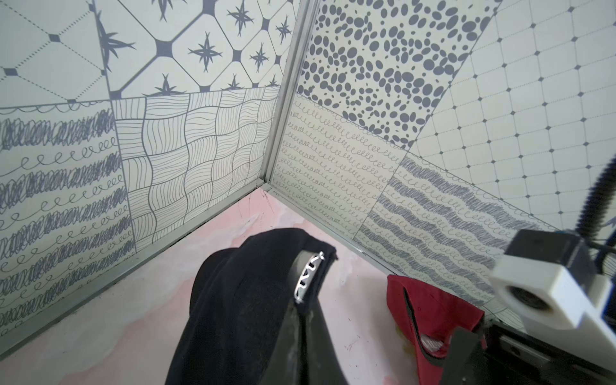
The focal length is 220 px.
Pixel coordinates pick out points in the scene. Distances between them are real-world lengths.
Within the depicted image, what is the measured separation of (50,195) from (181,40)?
0.787ft

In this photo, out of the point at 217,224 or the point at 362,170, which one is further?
the point at 362,170

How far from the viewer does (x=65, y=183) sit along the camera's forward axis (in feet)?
0.847

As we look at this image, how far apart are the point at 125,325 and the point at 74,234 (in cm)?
13.8

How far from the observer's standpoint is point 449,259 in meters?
0.557

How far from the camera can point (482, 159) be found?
0.445 meters

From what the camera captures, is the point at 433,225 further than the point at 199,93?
Yes

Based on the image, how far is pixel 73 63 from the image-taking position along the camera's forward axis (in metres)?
0.217

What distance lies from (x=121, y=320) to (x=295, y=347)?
0.384 metres

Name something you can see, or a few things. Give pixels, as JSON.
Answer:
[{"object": "silver buckle", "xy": [308, 276]}]

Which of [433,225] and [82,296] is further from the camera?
[433,225]

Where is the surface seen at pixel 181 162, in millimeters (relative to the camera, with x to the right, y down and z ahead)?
(-225, -43, 397)

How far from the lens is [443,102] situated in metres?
0.440

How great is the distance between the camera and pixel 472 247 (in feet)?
1.706

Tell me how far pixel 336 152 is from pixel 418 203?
24.0cm

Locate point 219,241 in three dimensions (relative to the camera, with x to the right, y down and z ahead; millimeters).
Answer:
(-182, 109, 468)

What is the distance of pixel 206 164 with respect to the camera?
46.3 centimetres

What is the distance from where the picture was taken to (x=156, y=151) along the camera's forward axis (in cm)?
34.3
